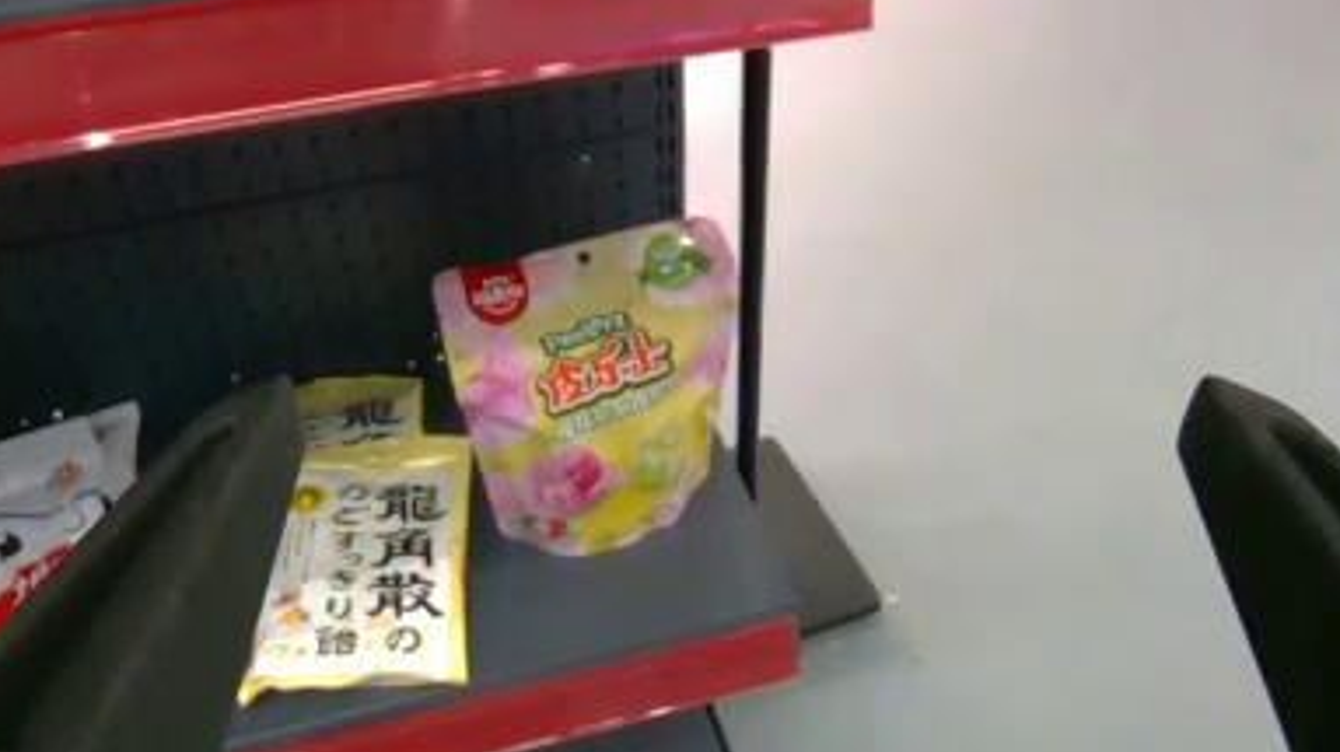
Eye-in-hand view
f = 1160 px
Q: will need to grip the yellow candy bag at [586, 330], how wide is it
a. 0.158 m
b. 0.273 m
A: a. 0.158 m
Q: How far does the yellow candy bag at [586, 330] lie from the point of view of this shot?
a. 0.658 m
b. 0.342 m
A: a. 0.658 m
